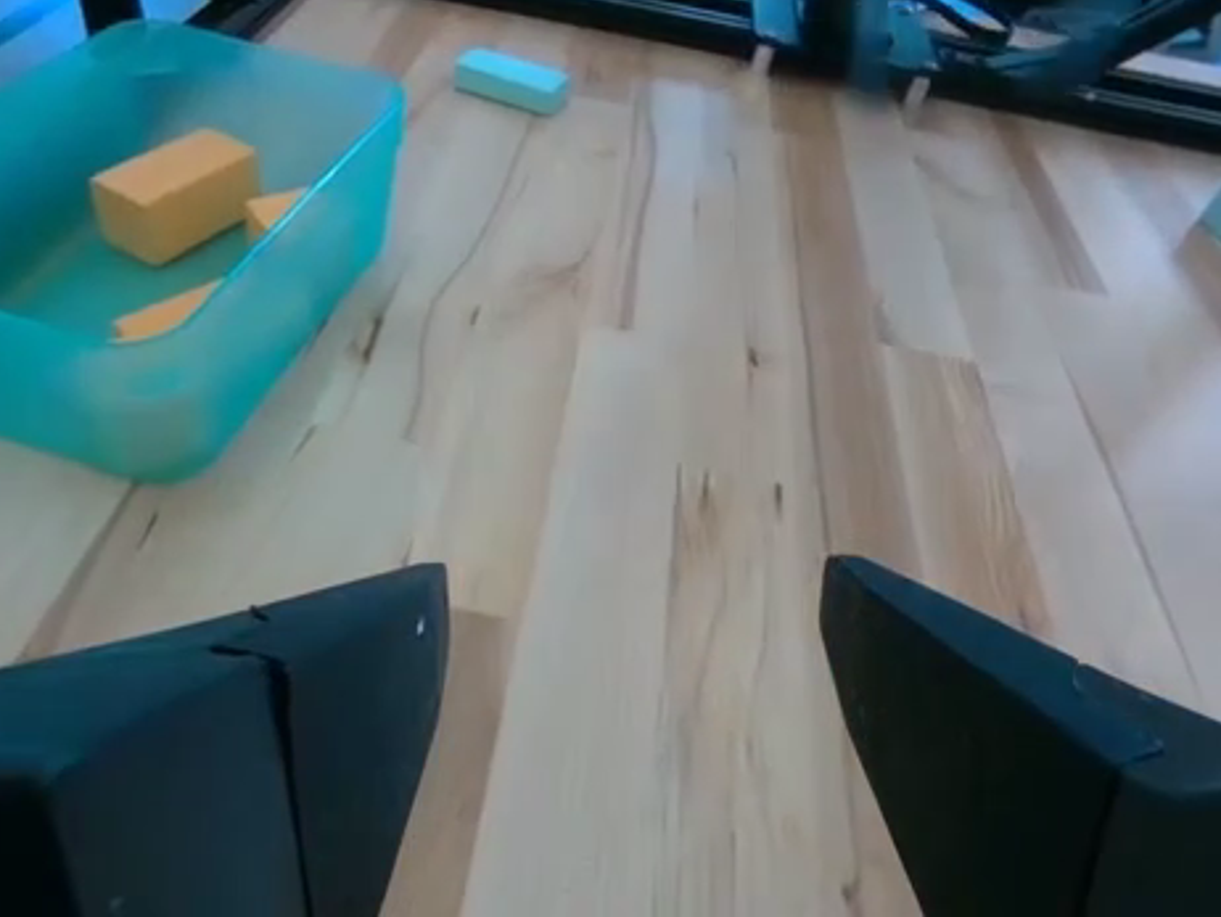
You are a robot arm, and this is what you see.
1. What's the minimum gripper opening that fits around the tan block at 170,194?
40 mm
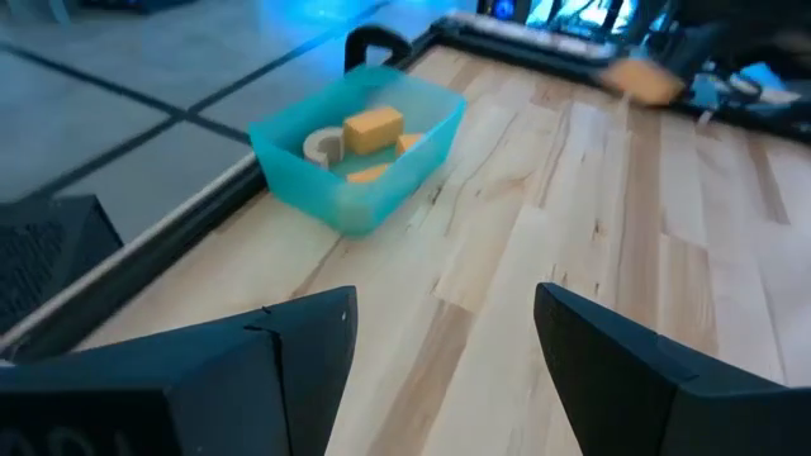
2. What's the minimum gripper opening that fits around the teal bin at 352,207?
206 mm
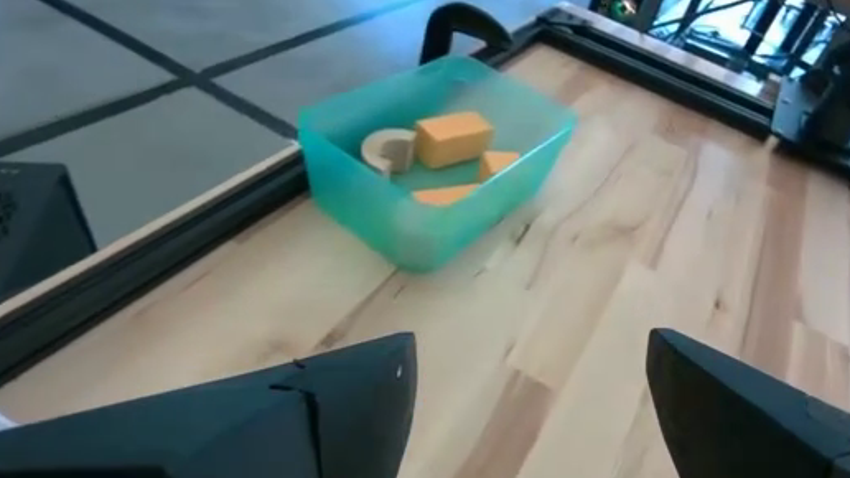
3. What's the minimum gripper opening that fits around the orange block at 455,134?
41 mm
